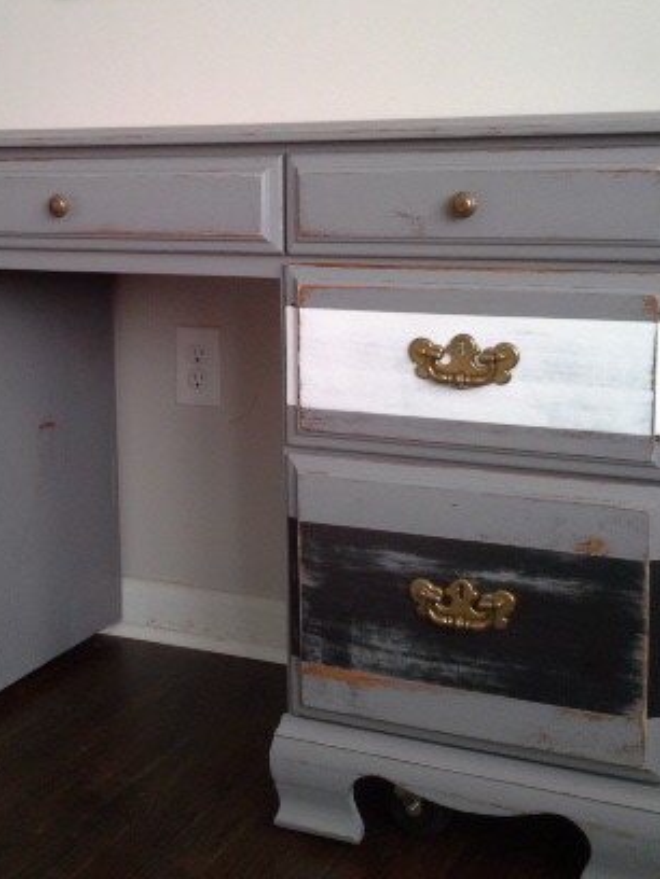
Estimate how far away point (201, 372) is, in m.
2.025
